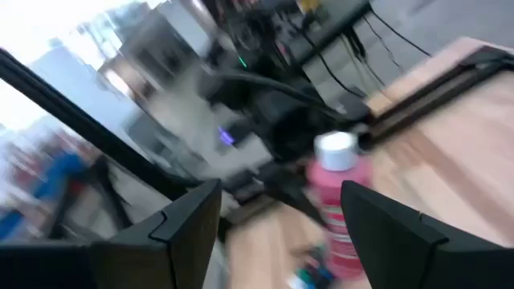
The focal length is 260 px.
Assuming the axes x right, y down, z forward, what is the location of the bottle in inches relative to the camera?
(2.6, 0.6, 8.2)
